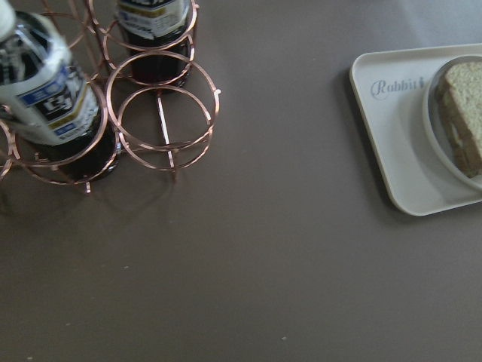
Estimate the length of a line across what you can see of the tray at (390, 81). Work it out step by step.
Actual span ≈ 21.7 cm
Edge pixels: (415, 49), (429, 214)
Span in the image = √((429 − 415)² + (214 − 49)²) = 166 px
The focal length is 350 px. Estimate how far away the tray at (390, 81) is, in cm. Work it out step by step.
Depth = focal length × actual span / span in the image = 350 × 21.7 / 166 = 45.8 cm
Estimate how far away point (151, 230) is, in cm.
42.1
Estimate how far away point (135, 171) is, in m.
0.43
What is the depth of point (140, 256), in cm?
41.5
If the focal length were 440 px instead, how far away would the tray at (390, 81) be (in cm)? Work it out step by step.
Depth = focal length × actual span / span in the image = 440 × 21.7 / 166 = 57.5 cm
